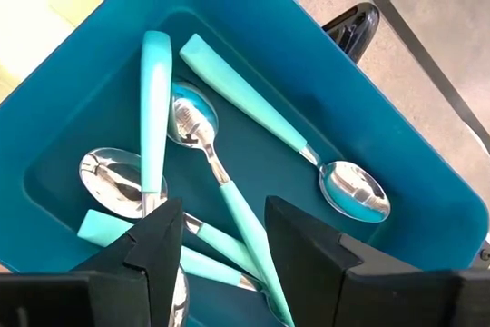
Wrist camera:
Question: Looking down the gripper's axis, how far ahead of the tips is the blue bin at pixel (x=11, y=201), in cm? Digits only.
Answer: 5.6

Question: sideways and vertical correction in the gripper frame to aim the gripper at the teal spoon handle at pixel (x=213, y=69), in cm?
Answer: left by 0.4; up by 4.4

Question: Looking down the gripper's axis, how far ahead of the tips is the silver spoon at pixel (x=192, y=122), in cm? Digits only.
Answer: 9.6

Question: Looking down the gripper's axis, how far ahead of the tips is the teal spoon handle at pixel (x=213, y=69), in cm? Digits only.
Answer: 10.5

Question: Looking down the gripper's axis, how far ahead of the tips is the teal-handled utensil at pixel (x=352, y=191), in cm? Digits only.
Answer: 10.2

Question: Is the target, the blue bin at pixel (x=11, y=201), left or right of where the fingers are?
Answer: left

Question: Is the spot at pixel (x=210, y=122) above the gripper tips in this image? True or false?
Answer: true

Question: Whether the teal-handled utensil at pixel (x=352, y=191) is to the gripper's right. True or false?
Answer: true

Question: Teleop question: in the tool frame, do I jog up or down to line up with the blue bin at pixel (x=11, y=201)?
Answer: down

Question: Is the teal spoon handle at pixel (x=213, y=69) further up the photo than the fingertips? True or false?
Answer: true

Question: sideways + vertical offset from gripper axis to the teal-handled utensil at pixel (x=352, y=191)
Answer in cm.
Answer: right by 10.0; down by 4.1

